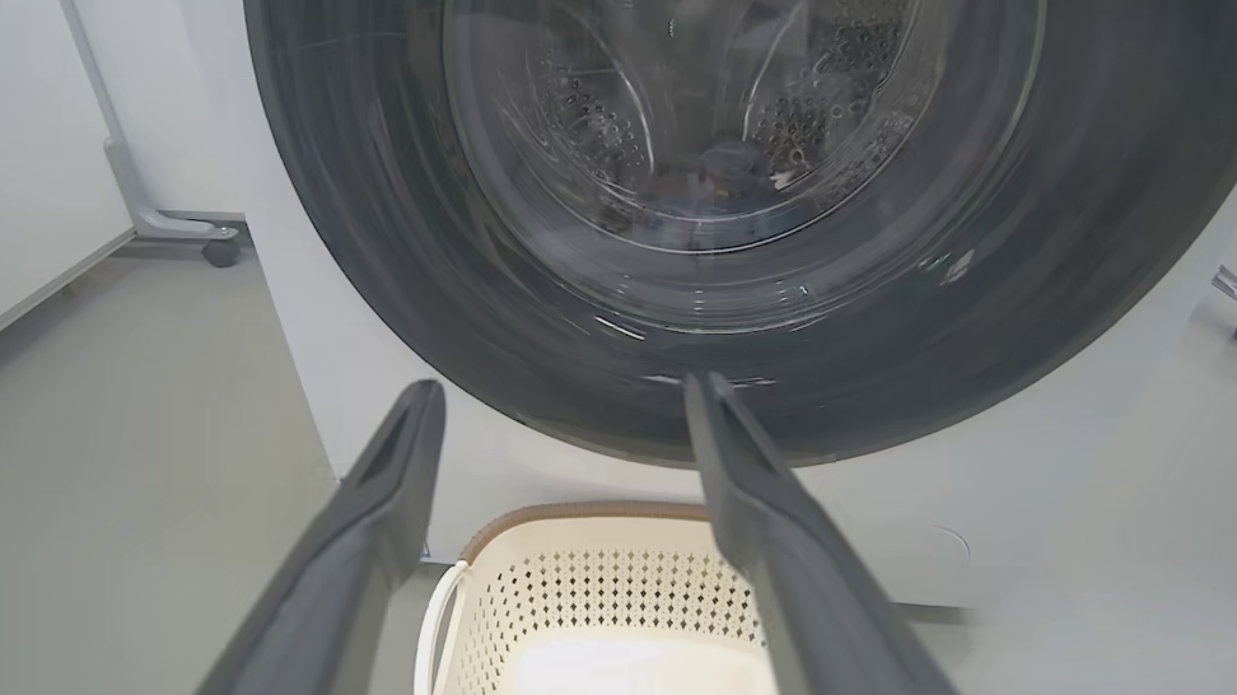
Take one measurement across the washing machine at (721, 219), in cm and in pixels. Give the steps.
Real size ≈ 57.8 cm
Opposite edges: (248, 219), (1235, 219)
Size in the image = 1235 − 248 = 987 px
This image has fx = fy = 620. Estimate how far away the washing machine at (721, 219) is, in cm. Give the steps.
Depth = focal length × real size / size in the image = 620 × 57.8 / 987 = 36.3 cm
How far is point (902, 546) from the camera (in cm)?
49.4
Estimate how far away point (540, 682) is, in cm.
50.8
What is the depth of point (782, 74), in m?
0.355
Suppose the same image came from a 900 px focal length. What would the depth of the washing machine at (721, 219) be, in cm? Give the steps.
Depth = focal length × real size / size in the image = 900 × 57.8 / 987 = 52.7 cm
